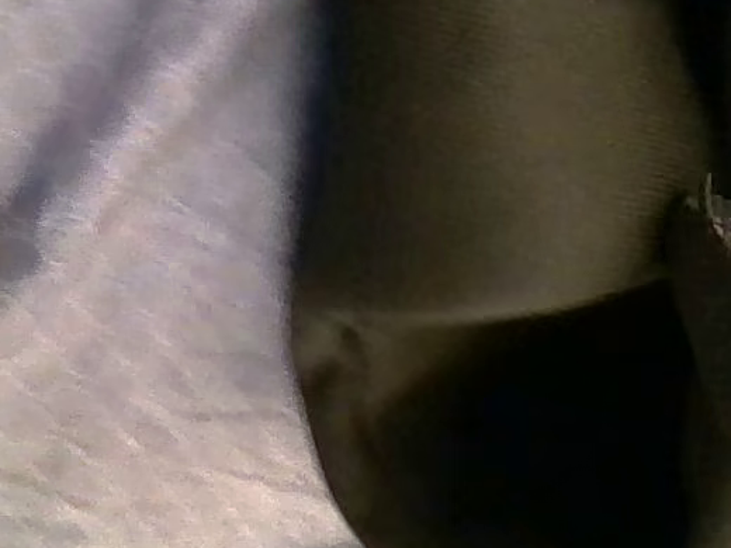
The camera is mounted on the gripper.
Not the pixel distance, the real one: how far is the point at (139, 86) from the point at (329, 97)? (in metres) 0.036 m.
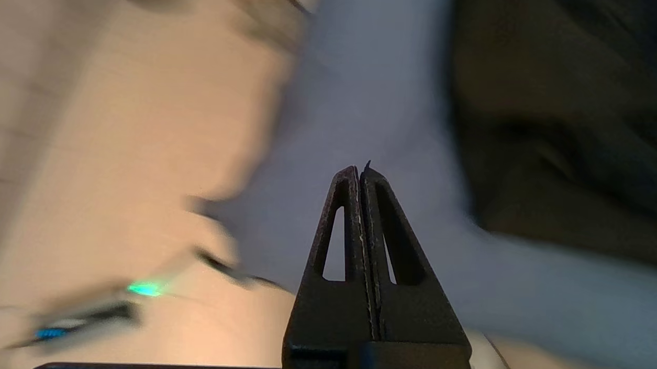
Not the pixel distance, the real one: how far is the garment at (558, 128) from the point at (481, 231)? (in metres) 0.154 m.
